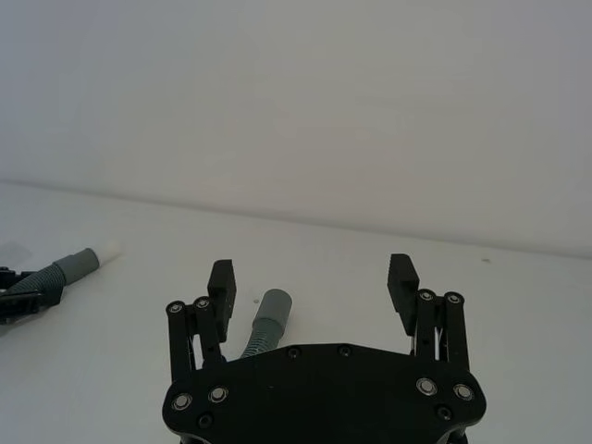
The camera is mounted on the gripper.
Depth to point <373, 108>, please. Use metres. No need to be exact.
0.39 metres
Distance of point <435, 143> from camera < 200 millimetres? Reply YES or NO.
NO
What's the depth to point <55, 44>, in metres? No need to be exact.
0.41 metres
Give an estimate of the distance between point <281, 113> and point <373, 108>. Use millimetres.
100 millimetres
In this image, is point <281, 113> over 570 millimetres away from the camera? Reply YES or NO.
NO
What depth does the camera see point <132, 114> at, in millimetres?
440 millimetres
